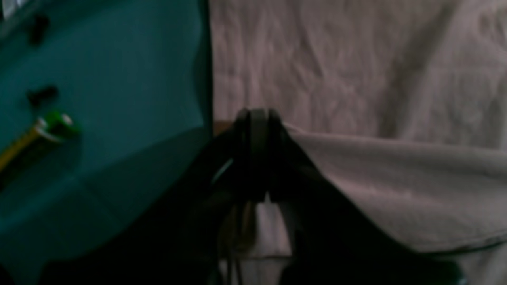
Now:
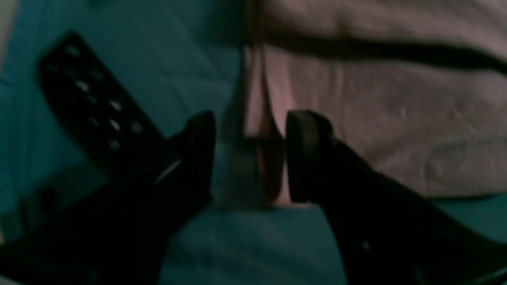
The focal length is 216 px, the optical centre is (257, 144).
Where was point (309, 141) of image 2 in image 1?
moved
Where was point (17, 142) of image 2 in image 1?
out of view
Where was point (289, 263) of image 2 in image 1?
out of view
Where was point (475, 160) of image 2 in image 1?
out of view
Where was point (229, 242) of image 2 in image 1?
out of view
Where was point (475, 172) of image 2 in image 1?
out of view
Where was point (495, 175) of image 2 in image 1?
out of view
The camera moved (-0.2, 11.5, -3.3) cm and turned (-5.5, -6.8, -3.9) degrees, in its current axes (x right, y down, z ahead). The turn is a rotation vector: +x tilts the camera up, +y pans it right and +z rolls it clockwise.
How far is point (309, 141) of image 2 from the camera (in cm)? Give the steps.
Same point in image 1: it moved, so can't triangulate
Depth by eye: about 8.0 cm
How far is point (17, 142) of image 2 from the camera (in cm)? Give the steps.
Same point in image 1: out of view, so can't triangulate
Depth by eye: about 15.5 cm
